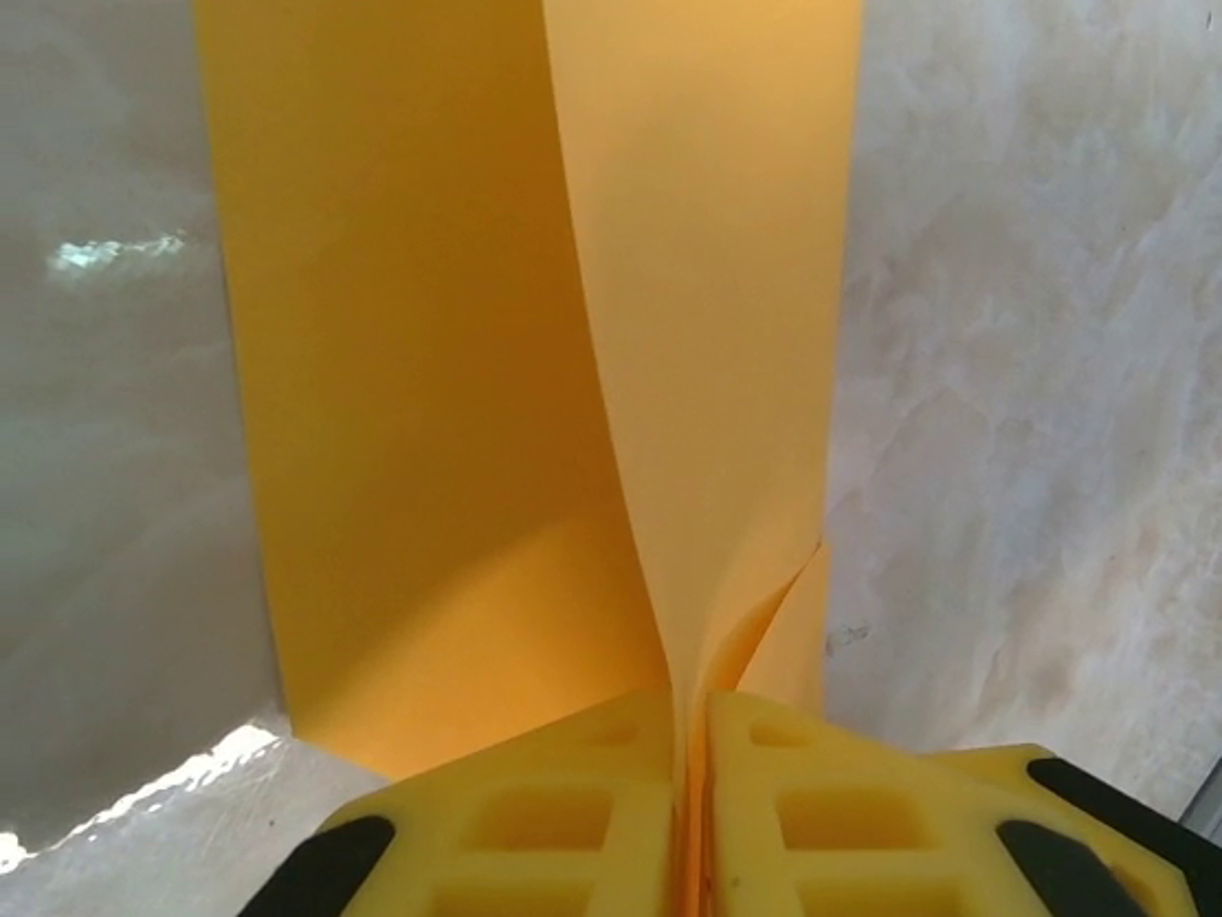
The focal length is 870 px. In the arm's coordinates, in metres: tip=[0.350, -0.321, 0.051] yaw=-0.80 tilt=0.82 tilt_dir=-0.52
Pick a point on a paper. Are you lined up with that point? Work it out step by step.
Paper: pixel (442, 319)
Spot straight below the gripper: (542, 639)
Offset right in the image ≈ -0.010 m
Offset up in the image ≈ 0.043 m
Image right, in the arm's axes = (cos(yaw), sin(yaw)) = (cos(-0.80), sin(-0.80)) = (0.697, -0.717)
Image up, in the arm's axes = (-sin(yaw), cos(yaw)) = (0.717, 0.697)
Move = offset right * image right + offset up * image up = -0.010 * (0.697, -0.717) + 0.043 * (0.717, 0.697) = (0.024, 0.037) m
New position = tip + move = (0.350, -0.321) + (0.024, 0.037) = (0.374, -0.284) m
Length of the move = sqrt(0.024^2 + 0.037^2) = 0.044 m
Lined up (within 0.02 m)? 0.044 >= 0.02, so no
